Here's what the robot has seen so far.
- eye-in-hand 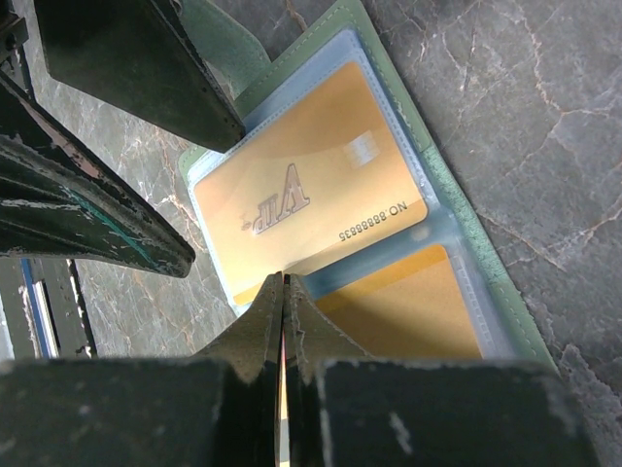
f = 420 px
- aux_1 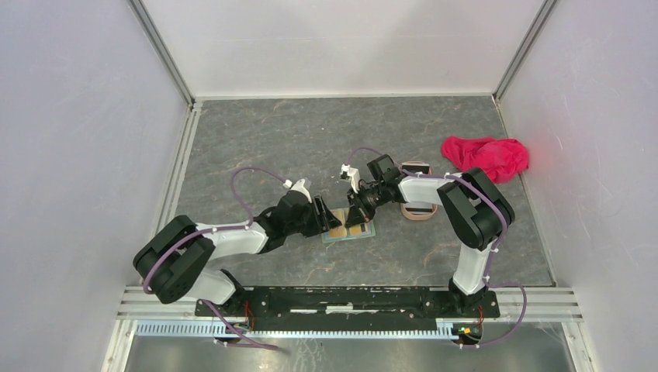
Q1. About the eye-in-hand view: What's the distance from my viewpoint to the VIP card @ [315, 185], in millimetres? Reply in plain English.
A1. Relative to the camera, the VIP card @ [315, 185] sits at a depth of 142 mm.

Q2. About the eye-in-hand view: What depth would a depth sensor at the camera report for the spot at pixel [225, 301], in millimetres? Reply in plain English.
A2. From the lens, the spot at pixel [225, 301] is about 185 mm away.

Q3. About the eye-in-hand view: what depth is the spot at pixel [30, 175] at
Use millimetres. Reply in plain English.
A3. The spot at pixel [30, 175] has a depth from the camera of 94 mm.

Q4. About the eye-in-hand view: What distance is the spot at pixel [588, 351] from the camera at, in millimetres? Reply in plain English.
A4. From the lens, the spot at pixel [588, 351] is about 112 mm away.

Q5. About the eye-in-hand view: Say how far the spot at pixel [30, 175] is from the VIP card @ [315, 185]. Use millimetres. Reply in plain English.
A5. From the spot at pixel [30, 175] to the VIP card @ [315, 185] it is 82 mm.

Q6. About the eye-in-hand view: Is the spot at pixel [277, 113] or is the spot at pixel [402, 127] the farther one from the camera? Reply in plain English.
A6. Measured from the camera, the farther of the spot at pixel [277, 113] and the spot at pixel [402, 127] is the spot at pixel [277, 113].

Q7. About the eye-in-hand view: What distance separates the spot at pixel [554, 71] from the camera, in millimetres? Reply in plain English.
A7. Along the camera's viewing axis, the spot at pixel [554, 71] is 111 mm out.

